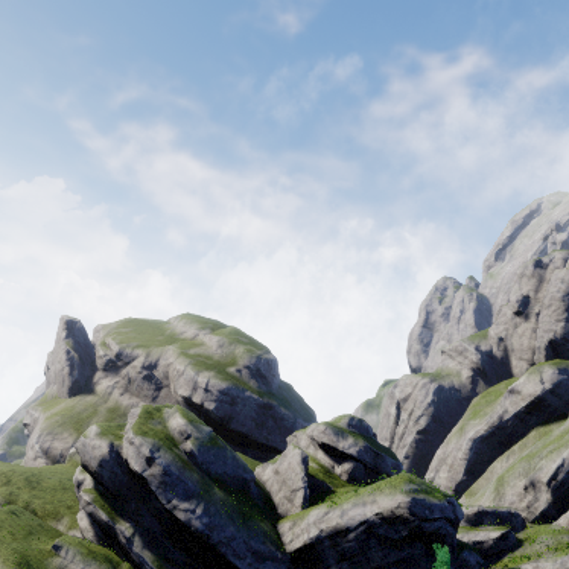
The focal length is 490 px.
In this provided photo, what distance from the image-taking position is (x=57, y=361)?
2881 inches

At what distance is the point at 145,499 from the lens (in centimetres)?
3815

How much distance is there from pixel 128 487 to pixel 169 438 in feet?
14.2

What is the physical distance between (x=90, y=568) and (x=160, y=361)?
117 ft

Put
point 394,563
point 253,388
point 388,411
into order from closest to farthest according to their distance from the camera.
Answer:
point 394,563, point 253,388, point 388,411

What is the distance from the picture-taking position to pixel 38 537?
3634 centimetres

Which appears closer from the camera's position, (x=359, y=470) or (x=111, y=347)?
(x=359, y=470)

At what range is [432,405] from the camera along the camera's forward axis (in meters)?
74.6

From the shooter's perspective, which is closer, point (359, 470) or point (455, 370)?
point (359, 470)

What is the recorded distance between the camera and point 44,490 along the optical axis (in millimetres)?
45357

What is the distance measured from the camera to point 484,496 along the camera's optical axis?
167 feet

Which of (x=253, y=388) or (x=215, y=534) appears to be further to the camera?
(x=253, y=388)

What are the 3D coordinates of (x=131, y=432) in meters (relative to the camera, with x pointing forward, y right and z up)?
(38.68, -11.53, -10.79)

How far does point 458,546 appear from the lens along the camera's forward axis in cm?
3554

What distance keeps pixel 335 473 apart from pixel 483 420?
103ft

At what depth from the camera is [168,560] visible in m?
37.0

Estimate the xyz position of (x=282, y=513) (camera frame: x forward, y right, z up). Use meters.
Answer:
(40.30, -0.25, -16.90)

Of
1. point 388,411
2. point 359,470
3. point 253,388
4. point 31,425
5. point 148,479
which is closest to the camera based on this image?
point 148,479

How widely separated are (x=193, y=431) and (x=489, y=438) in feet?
141

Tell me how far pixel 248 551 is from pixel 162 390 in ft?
116

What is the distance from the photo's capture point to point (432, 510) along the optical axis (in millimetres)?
33836

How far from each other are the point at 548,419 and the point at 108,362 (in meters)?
59.1

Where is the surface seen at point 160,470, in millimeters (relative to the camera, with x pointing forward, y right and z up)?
(36680, -8768, -12725)
